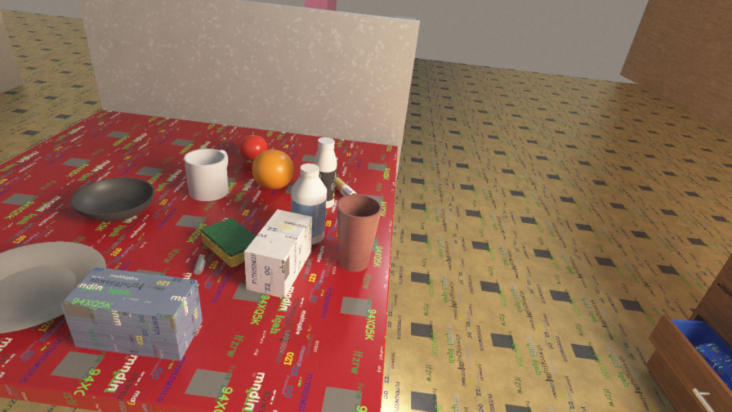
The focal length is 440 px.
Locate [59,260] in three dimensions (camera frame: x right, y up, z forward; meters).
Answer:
(-0.455, -0.081, 0.657)

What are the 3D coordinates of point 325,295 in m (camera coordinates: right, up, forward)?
(-0.060, -0.133, 0.658)

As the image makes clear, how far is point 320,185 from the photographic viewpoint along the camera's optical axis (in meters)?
0.725

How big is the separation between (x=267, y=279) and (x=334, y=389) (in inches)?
7.37

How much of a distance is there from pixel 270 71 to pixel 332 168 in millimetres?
427

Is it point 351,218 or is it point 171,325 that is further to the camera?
point 351,218

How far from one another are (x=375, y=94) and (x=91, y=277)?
77.1cm

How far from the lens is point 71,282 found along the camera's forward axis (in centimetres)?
62.6

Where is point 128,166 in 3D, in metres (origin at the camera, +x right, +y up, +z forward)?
(-0.500, 0.083, 0.935)

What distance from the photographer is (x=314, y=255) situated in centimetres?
73.7

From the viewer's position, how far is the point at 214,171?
2.705 ft

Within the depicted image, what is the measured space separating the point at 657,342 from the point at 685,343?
10.7cm

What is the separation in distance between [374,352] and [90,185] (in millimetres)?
595

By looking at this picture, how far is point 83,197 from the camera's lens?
0.781 m

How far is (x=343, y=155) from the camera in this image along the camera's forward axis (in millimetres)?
1081

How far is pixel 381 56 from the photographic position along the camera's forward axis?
1069 mm

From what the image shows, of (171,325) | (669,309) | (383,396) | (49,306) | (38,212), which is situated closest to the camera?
(171,325)

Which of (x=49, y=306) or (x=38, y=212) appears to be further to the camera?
(x=38, y=212)

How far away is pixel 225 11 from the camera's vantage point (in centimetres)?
104.8

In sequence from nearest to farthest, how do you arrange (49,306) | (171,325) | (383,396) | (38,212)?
(171,325) → (49,306) → (38,212) → (383,396)

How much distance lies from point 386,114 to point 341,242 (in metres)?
0.546

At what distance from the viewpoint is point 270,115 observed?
117.0cm
